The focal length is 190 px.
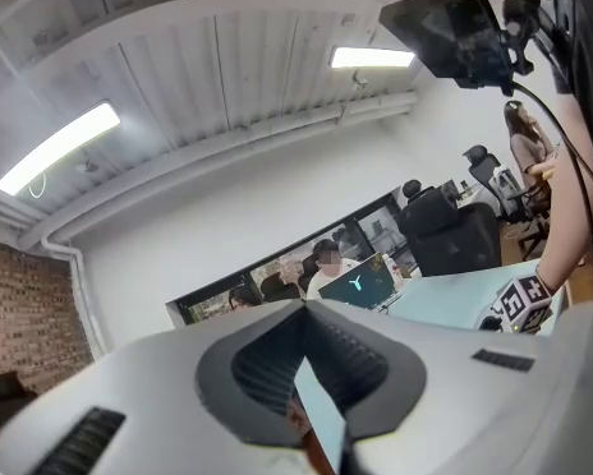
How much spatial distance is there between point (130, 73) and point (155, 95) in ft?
0.954

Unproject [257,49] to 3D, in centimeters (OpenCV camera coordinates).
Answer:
(-32.3, -160.0, 115.6)

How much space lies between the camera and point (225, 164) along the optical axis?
1749 mm

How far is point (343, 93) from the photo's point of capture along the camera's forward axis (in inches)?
87.77

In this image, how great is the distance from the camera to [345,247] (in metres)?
2.547

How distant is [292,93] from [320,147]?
2.797ft

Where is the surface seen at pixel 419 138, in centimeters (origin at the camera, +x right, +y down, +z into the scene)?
(195.2, -147.5, 246.9)

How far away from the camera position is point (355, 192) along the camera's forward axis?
8.213 feet

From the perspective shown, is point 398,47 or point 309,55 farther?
point 398,47

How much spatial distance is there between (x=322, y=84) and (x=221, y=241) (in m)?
2.264

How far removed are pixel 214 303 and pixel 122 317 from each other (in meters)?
1.055

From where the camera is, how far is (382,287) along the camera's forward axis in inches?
36.00

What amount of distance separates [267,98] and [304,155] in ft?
2.927

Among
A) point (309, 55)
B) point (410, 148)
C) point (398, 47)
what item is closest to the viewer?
point (309, 55)

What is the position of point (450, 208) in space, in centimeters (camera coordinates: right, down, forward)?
(60.0, -9.2, 63.6)

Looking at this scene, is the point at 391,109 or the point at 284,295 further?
the point at 391,109

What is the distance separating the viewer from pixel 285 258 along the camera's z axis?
2.340 m

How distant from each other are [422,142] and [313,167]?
71.37 inches

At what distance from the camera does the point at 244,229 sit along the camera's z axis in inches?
84.28

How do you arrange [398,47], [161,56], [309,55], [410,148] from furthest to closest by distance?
[410,148]
[398,47]
[309,55]
[161,56]

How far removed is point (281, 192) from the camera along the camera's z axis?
2.298 m

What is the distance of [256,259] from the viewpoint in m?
2.121

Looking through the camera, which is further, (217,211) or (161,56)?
(217,211)
